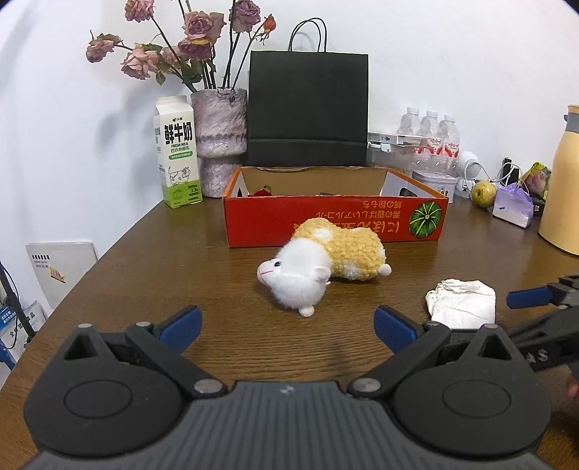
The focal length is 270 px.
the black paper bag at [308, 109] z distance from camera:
51.2 centimeters
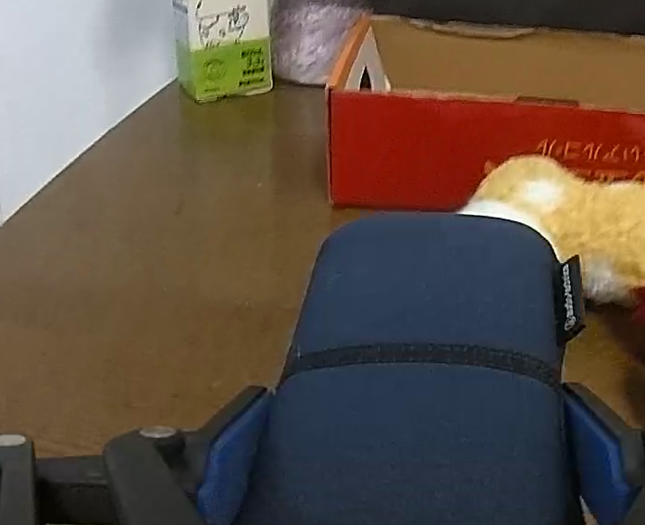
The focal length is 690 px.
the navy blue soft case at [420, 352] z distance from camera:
13.7 centimeters
